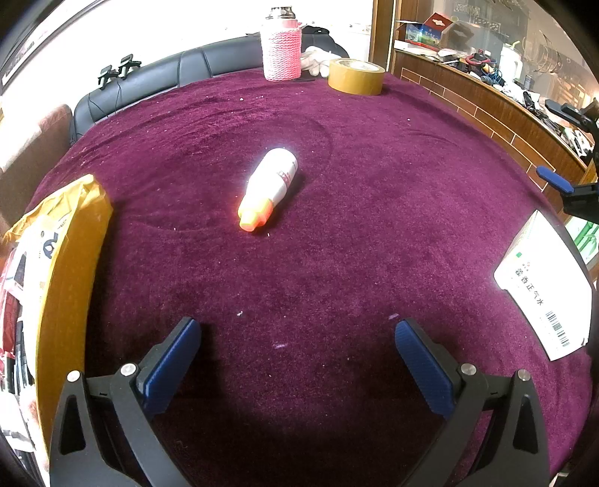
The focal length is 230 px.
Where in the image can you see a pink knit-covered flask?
[281, 49]

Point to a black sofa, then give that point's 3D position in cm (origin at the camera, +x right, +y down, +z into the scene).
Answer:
(157,82), at (-80.3, -96.6, 84.6)

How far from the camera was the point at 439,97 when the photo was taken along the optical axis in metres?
0.731

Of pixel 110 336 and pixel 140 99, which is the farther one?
pixel 140 99

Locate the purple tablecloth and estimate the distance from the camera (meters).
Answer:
(374,224), 0.153 meters

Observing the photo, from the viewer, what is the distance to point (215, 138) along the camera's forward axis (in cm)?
22.8

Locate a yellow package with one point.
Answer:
(63, 270)

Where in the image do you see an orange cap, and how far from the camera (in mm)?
(255,211), 137 mm

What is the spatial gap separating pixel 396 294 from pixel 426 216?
7.7cm

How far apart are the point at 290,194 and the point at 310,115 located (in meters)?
0.163

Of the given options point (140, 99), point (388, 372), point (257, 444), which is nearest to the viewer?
point (257, 444)

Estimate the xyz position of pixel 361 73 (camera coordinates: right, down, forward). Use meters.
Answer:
(0.108, -0.305, 0.295)

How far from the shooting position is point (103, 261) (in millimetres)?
134

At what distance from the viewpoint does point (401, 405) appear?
3.44 inches

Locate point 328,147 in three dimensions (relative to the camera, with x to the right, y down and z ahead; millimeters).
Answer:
(30, -105, 212)

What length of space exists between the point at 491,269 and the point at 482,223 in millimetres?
49

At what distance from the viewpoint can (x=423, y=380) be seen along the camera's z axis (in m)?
0.073

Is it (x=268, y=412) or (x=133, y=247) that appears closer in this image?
(x=268, y=412)

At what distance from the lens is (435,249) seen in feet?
0.463

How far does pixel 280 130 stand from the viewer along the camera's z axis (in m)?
0.233

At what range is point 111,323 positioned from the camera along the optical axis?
107mm

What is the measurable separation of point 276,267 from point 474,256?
0.480 feet

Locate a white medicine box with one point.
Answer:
(542, 284)
